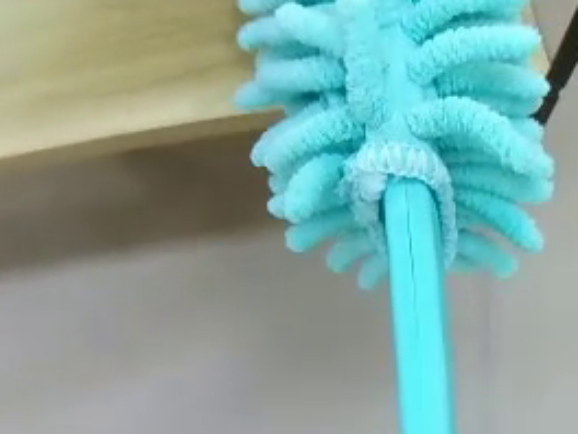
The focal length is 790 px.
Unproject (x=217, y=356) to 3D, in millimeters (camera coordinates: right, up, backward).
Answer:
(-40, -77, -440)

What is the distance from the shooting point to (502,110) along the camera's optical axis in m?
0.148

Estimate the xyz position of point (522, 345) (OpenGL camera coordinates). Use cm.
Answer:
(13.2, -7.2, -43.4)

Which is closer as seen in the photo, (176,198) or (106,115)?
(106,115)

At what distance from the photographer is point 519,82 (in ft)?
0.478

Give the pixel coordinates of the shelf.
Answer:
(3, 69)

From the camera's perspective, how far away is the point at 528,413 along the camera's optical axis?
0.420m

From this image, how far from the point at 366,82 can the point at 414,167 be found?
0.017m

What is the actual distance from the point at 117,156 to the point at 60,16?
163mm

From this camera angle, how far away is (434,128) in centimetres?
13.8

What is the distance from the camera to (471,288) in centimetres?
44.8

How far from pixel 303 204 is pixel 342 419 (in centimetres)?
29.8

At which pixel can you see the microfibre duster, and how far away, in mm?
(384, 44), 141 mm

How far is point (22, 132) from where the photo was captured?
0.314m

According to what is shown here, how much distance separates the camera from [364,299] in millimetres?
449

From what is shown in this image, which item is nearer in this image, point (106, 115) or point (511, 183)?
point (511, 183)

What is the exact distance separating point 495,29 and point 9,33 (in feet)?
0.839

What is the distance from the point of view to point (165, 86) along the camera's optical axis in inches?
12.53

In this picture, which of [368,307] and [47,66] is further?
[368,307]
